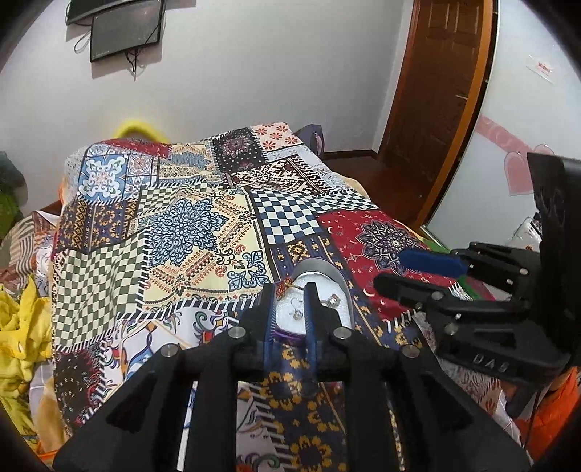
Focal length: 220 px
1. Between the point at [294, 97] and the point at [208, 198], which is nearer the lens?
the point at [208, 198]
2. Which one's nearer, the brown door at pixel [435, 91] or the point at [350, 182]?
the point at [350, 182]
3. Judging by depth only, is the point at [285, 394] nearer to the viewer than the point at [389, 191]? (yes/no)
yes
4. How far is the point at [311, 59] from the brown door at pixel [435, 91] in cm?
around 96.5 centimeters
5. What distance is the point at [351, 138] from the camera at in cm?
around 185.5 centimeters
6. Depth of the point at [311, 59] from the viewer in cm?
around 115.8 centimeters
